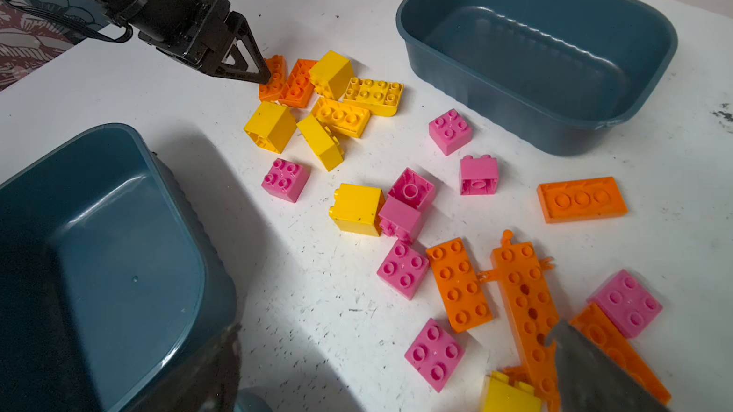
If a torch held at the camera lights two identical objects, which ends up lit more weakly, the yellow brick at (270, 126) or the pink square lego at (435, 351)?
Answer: The yellow brick.
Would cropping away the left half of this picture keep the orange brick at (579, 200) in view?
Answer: Yes.
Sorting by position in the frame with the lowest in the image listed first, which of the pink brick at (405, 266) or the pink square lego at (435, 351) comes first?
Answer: The pink square lego.
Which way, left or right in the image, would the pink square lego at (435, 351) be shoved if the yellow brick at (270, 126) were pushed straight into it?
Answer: Right.
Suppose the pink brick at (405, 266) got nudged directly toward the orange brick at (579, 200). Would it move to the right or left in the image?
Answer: Right.
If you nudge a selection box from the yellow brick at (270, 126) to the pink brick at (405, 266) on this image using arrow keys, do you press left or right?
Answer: Right.
